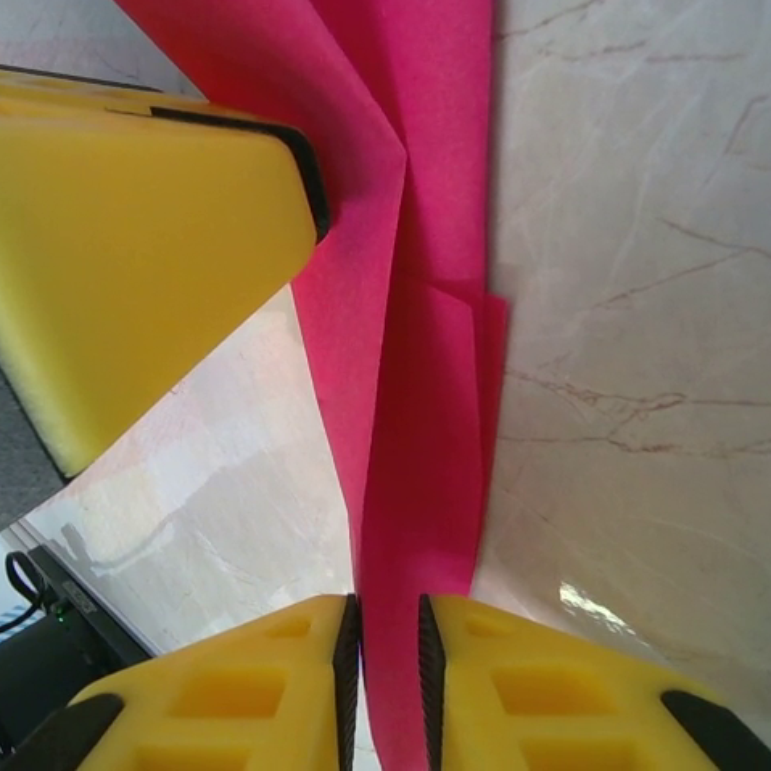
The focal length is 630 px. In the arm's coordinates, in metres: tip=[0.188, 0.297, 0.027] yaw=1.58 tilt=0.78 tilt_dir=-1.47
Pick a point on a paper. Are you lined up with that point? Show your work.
Paper: pixel (382, 79)
Where the gripper would land if lowered vertically: (450, 572)
Error right in the picture ≈ -0.012 m
Error up in the picture ≈ 0.071 m
Picture right, in the arm's axes = (cos(yaw), sin(yaw)) = (cos(1.58), sin(1.58)) = (-0.009, 1.000)
Picture up, in the arm's axes = (-sin(yaw), cos(yaw)) = (-1.000, -0.009)
Move = error right · picture right + error up · picture up = -0.012 · (-0.009, 1.000) + 0.071 · (-1.000, -0.009) = (-0.071, -0.013) m
New position = tip + move = (0.188, 0.297) + (-0.071, -0.013) = (0.117, 0.284) m
Length of the move = √((-0.071)² + (-0.013)²) = 0.072 m
Lined up (within 0.02 m)? 0.072 ≥ 0.02, so no
